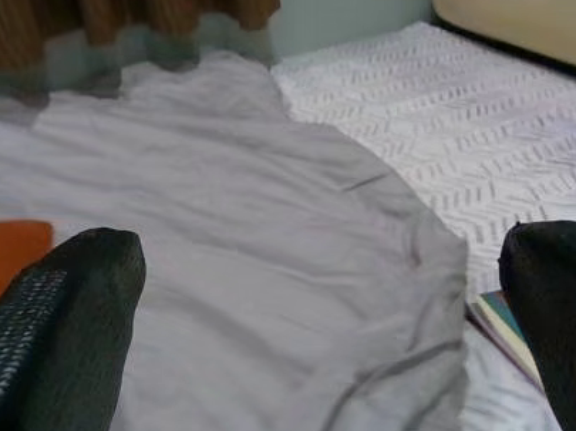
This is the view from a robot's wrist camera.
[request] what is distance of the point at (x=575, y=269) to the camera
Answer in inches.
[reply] 3.1 inches
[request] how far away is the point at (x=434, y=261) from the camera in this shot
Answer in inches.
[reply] 19.9 inches
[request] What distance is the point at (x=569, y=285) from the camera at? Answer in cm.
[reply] 8.1 centimetres
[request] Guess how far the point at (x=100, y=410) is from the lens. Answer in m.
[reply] 0.081 metres
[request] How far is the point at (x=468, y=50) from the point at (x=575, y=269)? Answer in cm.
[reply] 106.7 centimetres
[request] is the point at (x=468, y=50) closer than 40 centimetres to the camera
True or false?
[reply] False
